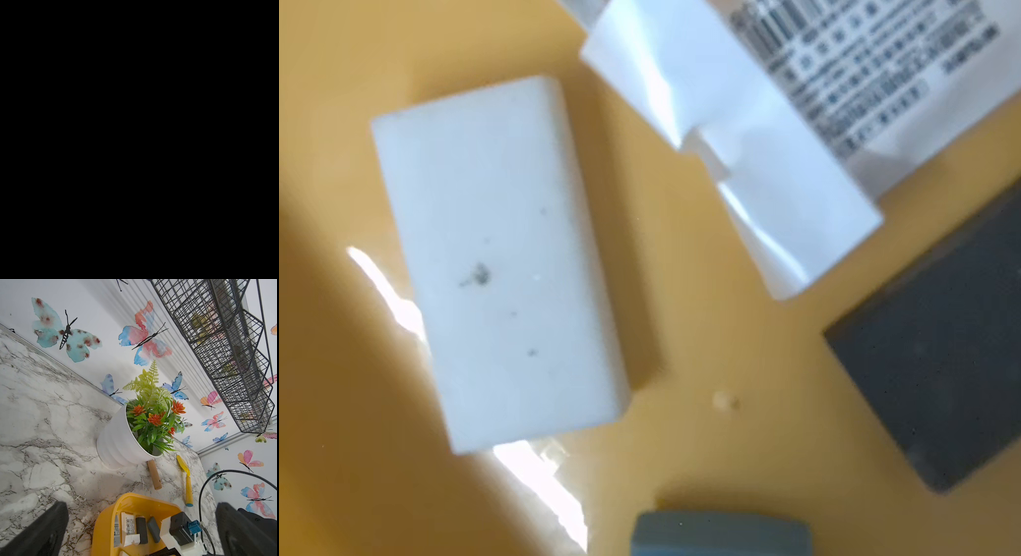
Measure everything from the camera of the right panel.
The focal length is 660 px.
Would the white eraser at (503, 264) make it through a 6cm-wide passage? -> Yes
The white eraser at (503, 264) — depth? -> Approximately 8.8cm
